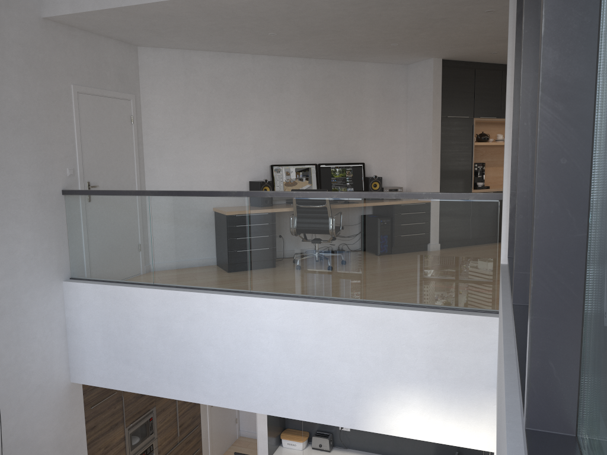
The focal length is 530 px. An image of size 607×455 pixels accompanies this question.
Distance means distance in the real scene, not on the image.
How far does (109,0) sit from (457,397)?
14.4ft

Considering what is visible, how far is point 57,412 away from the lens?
5.19m

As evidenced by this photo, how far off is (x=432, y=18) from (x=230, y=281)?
10.5 ft

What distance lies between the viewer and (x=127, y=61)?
237 inches

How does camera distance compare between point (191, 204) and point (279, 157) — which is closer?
point (191, 204)

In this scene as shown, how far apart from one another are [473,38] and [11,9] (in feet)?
15.6

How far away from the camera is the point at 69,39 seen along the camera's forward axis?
519cm

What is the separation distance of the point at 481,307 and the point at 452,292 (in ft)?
0.76

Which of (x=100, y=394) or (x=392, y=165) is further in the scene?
(x=392, y=165)

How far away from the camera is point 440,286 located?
4035mm

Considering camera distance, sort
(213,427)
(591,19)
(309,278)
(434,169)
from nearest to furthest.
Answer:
1. (591,19)
2. (309,278)
3. (434,169)
4. (213,427)

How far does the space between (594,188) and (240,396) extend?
398 cm

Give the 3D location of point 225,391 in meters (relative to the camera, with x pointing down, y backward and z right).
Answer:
(1.47, -4.71, -0.70)

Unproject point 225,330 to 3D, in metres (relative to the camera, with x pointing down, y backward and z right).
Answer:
(0.91, -4.63, -0.69)

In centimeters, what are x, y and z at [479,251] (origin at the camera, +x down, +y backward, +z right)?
(18, -390, 131)

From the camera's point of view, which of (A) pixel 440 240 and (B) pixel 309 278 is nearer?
(A) pixel 440 240

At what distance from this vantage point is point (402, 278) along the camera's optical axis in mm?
4132

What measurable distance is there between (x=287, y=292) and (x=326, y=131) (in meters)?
3.44

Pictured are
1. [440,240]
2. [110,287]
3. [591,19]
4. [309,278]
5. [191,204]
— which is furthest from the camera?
[110,287]

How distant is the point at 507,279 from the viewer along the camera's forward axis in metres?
3.30

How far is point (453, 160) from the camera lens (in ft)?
24.9

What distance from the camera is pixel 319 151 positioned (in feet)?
24.0

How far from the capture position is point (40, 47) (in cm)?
487
